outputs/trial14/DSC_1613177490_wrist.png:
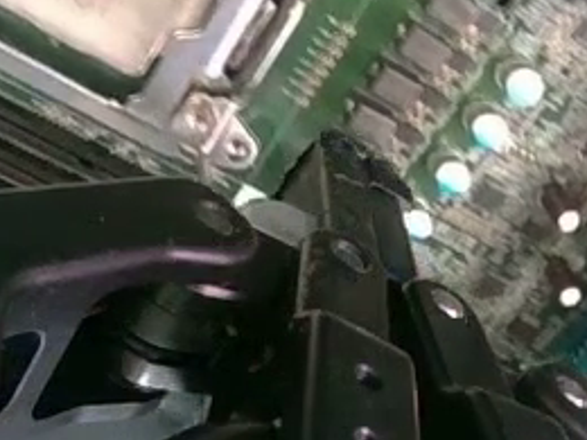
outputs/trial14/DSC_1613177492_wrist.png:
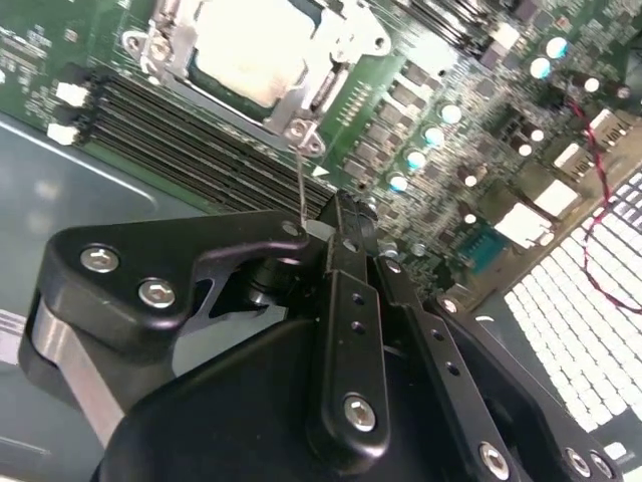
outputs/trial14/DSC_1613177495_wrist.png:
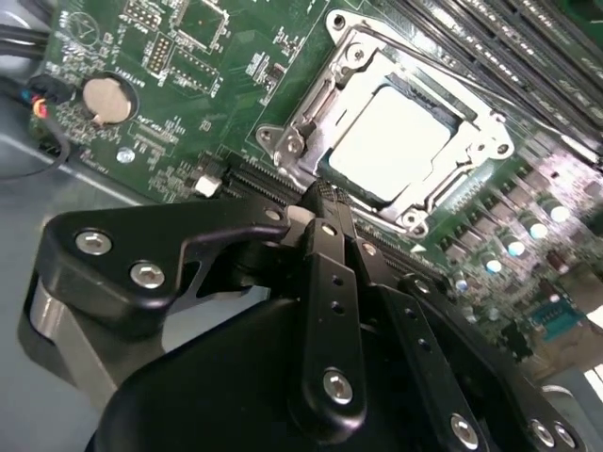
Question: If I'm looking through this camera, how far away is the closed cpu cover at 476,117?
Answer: 16.3 cm.

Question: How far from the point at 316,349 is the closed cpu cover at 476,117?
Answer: 13.9 cm.

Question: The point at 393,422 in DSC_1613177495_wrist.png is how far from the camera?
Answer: 6.9 cm.

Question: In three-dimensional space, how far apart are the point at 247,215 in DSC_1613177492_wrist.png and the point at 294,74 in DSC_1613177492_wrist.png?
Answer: 9.7 cm.

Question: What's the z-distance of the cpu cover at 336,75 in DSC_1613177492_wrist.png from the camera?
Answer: 17.8 cm.

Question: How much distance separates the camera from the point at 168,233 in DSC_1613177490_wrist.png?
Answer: 10.2 cm.

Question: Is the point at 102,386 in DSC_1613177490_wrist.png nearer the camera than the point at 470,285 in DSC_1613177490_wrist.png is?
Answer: Yes.

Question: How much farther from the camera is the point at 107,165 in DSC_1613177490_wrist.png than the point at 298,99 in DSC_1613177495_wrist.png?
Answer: 4.9 cm.

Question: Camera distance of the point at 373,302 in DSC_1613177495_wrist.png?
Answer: 10.0 cm.

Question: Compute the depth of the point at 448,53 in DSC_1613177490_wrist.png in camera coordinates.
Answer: 19.3 cm.

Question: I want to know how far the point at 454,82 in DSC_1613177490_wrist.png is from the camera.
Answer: 20.3 cm.

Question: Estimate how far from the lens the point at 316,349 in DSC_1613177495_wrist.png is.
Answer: 6.8 cm.

